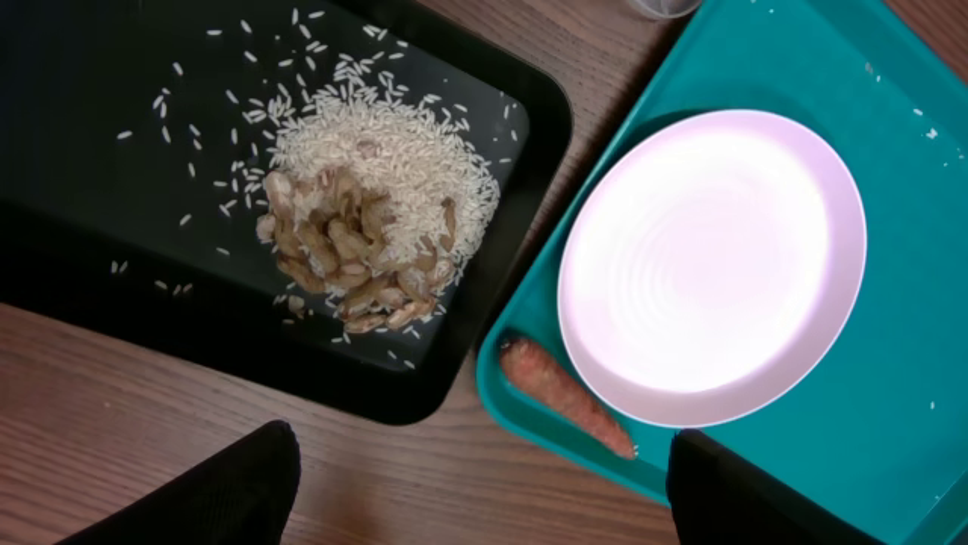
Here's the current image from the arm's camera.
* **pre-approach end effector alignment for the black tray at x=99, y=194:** 18.6 centimetres left / 0.3 centimetres up
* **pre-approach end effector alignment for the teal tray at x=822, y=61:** 18.7 centimetres right / 6.0 centimetres up
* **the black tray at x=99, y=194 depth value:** 23.5 centimetres
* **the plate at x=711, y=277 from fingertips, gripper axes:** 13.4 centimetres right / 5.7 centimetres down / 18.9 centimetres forward
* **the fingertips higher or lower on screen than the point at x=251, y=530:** higher
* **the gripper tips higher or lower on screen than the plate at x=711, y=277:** lower
